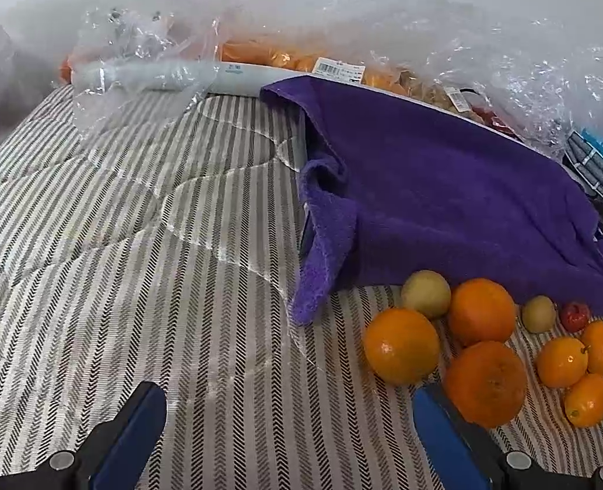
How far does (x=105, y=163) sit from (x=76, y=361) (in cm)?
15.4

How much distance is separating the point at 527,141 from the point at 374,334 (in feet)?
1.268

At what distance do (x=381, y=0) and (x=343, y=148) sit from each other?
0.274m

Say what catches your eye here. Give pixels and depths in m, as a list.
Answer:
- dimpled orange [487, 382]: 0.130 m

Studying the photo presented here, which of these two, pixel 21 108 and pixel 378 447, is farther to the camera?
pixel 21 108

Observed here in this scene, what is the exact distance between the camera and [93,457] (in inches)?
2.40

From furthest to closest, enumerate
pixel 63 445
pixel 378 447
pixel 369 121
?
pixel 369 121 → pixel 378 447 → pixel 63 445

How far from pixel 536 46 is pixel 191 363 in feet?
1.718

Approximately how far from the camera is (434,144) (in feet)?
1.093

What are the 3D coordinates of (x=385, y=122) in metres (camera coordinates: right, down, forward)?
(0.080, -0.118, 0.322)

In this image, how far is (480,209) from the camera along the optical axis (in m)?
0.270

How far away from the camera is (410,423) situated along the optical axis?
13.9cm

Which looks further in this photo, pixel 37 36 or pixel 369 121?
pixel 37 36

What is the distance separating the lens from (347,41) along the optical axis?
398mm

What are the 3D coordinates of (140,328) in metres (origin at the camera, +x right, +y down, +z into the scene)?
(-0.072, 0.036, 0.145)

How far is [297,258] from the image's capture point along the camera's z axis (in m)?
0.195

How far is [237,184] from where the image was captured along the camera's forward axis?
9.13 inches

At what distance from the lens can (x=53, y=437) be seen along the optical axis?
0.100 metres
